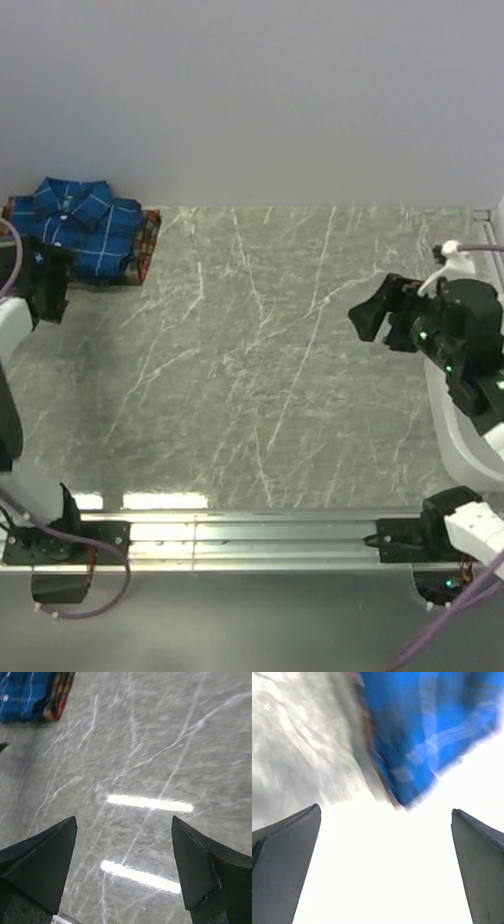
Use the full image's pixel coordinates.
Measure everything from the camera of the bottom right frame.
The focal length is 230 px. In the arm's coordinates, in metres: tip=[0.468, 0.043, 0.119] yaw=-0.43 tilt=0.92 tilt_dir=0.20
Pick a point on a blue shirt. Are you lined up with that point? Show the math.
Blue shirt: pixel (442, 719)
Where the gripper would land if lowered vertically: (309, 774)
Gap right in the picture ≈ 0.120 m
Gap up in the picture ≈ 0.046 m
Picture right, in the arm's axes = (cos(yaw), sin(yaw)) = (cos(-0.43), sin(-0.43)) = (0.909, -0.417)
Picture up, in the arm's axes = (-sin(yaw), cos(yaw)) = (0.417, 0.909)
Move = gap right × picture right + gap up × picture up = 0.120 × (0.909, -0.417) + 0.046 × (0.417, 0.909) = (0.128, -0.008) m
Goal = tip + move = (0.468, 0.043) + (0.128, -0.008) = (0.596, 0.035) m
Length of the move = √(0.128² + (-0.008)²) = 0.128 m
Lined up (within 0.02 m)? 0.128 ≥ 0.02, so no
